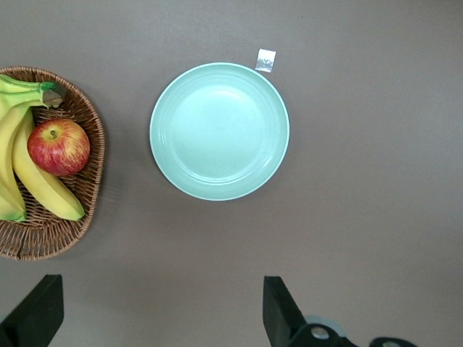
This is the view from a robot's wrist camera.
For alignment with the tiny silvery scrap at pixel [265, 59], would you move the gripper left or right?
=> Right
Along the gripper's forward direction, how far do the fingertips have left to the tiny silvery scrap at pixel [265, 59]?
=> 33.5 cm
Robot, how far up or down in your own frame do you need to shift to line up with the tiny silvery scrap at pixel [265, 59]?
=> 17.0 cm up
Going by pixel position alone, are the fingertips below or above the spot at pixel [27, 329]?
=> Above
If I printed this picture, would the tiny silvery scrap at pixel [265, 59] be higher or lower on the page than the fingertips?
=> Higher
